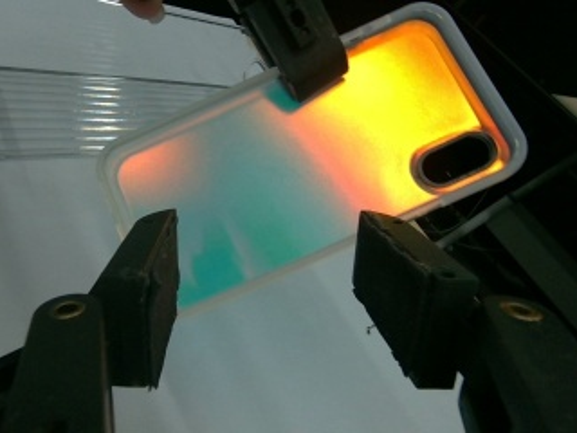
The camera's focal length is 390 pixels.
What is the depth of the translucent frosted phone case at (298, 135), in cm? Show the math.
Real size: about 7.2 cm
Edge pixels: (268, 70), (349, 242)
Apparent size = sqrt((349 - 268)^2 + (242 - 70)^2) = 190 px
Depth = focal length * real size / apparent size = 390 * 7.2 / 190 = 14.8 cm
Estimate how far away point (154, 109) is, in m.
0.360
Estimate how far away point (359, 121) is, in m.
0.150
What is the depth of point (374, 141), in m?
0.149
